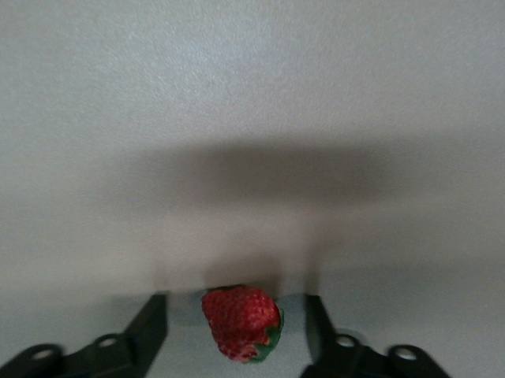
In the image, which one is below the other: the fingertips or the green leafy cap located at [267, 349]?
The green leafy cap located at [267, 349]
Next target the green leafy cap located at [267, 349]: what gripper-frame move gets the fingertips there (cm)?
Right by 1.5 cm, down by 0.1 cm and back by 3.7 cm
